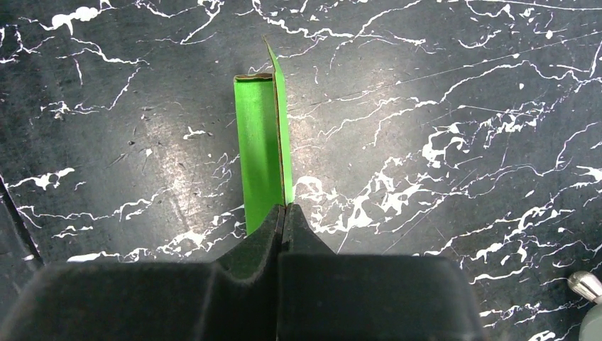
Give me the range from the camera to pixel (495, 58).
260 mm
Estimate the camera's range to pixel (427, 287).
31 mm
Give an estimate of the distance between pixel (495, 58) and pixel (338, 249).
211 mm
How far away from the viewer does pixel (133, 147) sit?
220 mm
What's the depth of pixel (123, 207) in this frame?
227 mm
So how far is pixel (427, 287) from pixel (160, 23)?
238 mm
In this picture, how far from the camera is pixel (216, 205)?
239 mm
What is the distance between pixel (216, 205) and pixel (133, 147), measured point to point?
72 mm
